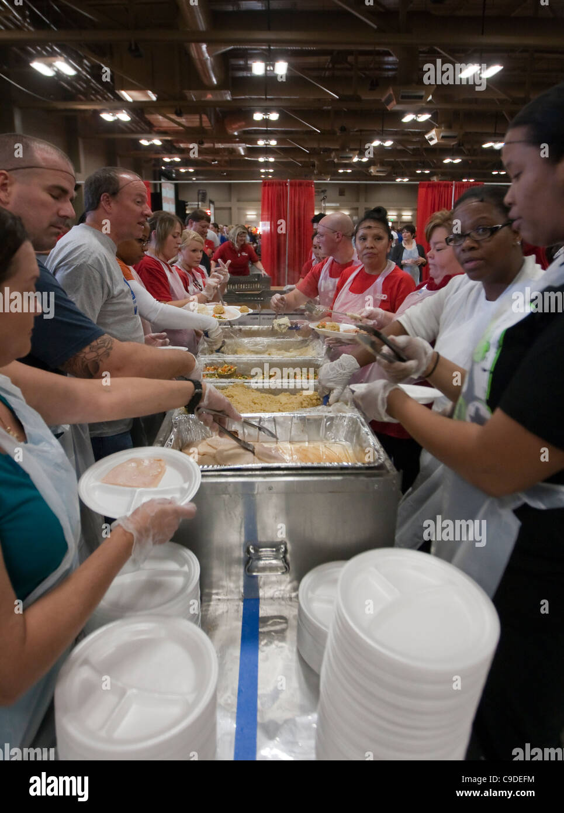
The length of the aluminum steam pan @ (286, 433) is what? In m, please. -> 0.53 metres
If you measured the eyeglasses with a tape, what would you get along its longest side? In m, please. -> 0.14 metres
